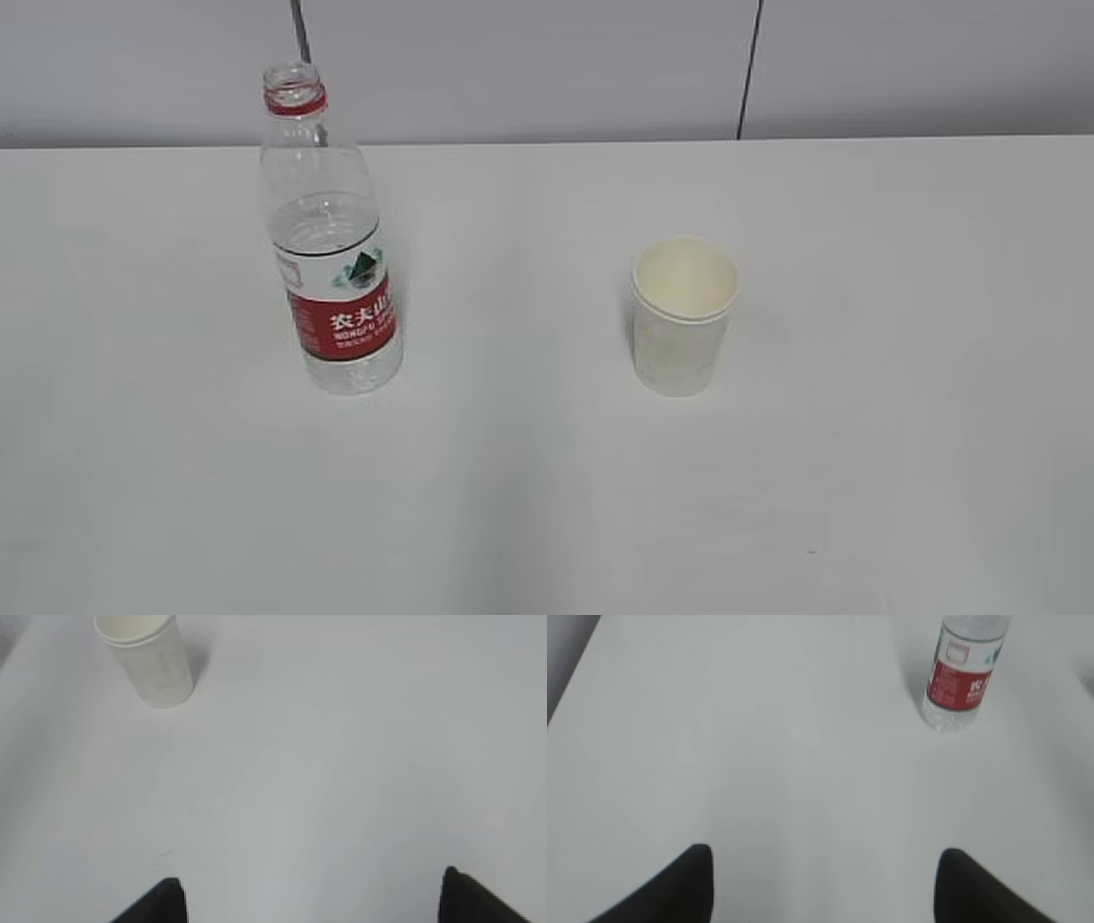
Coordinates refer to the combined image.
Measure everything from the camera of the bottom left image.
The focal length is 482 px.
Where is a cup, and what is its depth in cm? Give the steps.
Position in the image: (146, 645)
Edges: (114, 655), (181, 639)
Size in the image = √((181 - 114)² + (655 - 639)²) = 69 px
Real size ≈ 6.0 cm
Distance from the camera = focal length × real size / size in the image = 482 × 6.0 / 69 = 41.9 cm
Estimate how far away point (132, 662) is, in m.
0.43
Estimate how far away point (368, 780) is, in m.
0.42
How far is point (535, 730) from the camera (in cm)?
43.9
